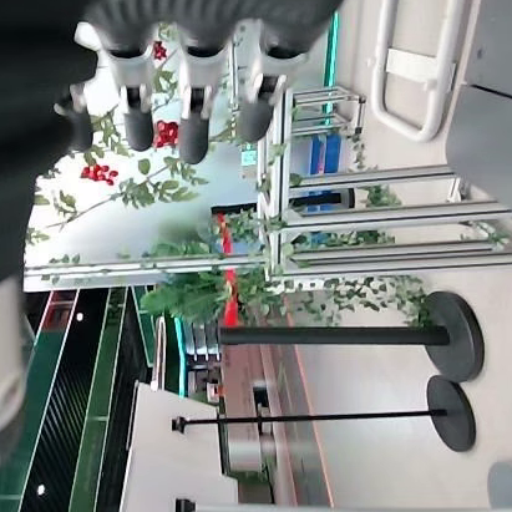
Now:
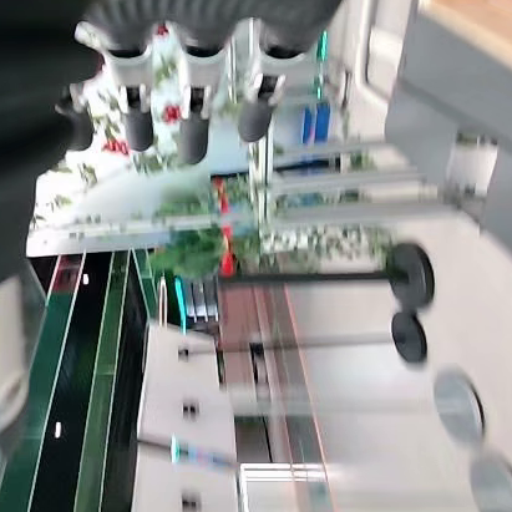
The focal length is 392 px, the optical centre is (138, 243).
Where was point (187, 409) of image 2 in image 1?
[180, 503]
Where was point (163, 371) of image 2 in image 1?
[153, 452]
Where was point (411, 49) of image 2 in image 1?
[491, 42]
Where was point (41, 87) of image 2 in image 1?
on the gripper
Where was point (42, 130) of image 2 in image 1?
on the gripper
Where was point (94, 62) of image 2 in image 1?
on the gripper
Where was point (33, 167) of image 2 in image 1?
on the gripper
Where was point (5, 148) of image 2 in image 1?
on the gripper
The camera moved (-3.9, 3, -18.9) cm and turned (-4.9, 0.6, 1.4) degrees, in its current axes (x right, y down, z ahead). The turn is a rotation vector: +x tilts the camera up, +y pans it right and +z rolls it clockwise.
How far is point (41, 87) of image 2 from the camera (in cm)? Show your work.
Match in image 1: it moves with the camera, so can't triangulate
Estimated depth ≈ 6.8 cm
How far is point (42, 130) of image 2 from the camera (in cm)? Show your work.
Match in image 1: it moves with the camera, so can't triangulate
Estimated depth ≈ 7.5 cm
